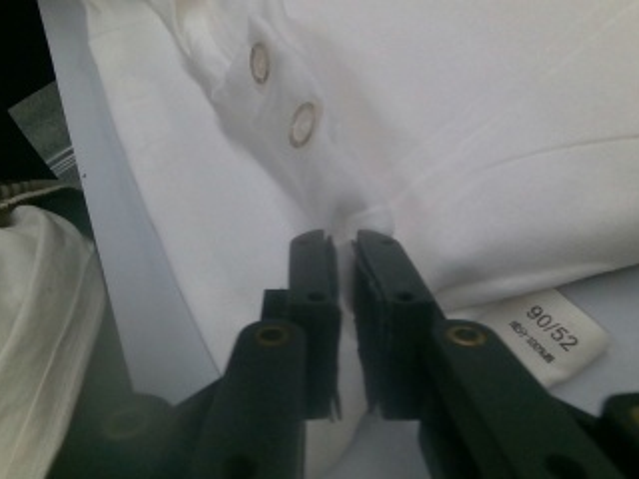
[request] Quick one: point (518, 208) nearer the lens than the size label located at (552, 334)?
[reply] Yes
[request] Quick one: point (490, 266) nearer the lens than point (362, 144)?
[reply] Yes
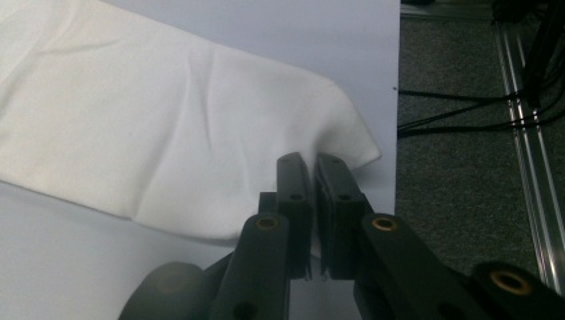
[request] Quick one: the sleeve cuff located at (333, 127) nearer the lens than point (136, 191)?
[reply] Yes
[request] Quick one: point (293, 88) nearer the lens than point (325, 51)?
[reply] Yes
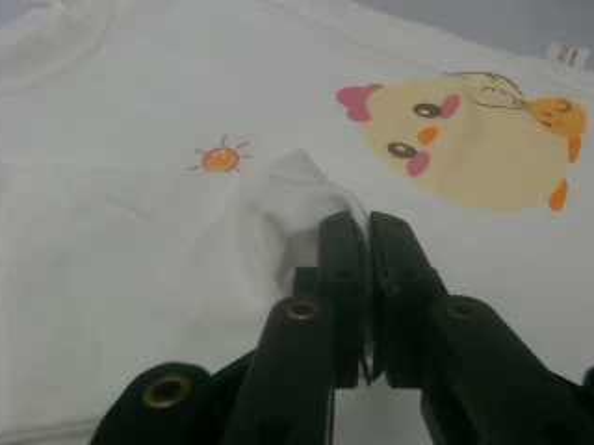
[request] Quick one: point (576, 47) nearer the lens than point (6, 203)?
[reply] No
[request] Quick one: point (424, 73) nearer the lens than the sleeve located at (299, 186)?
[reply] No
